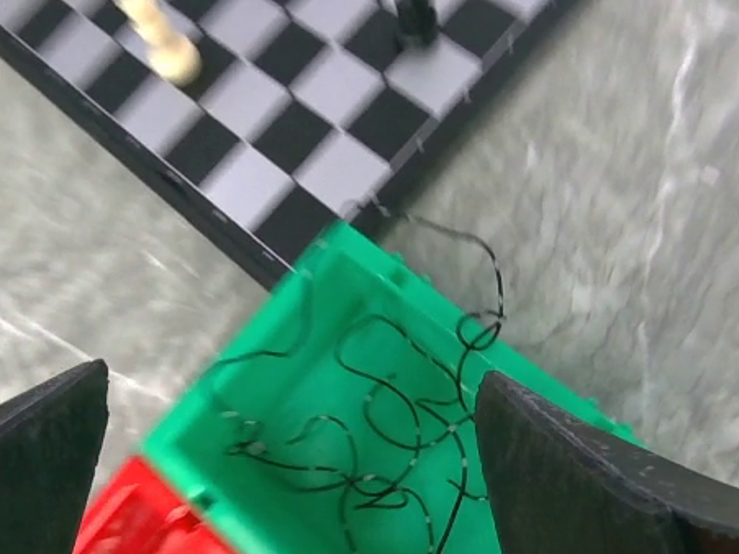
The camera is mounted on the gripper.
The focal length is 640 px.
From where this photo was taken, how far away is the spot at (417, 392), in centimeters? 30.9
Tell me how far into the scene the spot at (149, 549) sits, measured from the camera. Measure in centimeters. 28.6
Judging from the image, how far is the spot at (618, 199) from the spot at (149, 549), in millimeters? 283
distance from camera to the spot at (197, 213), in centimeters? 33.0
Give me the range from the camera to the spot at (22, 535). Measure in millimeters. 100
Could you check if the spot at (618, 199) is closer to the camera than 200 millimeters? no
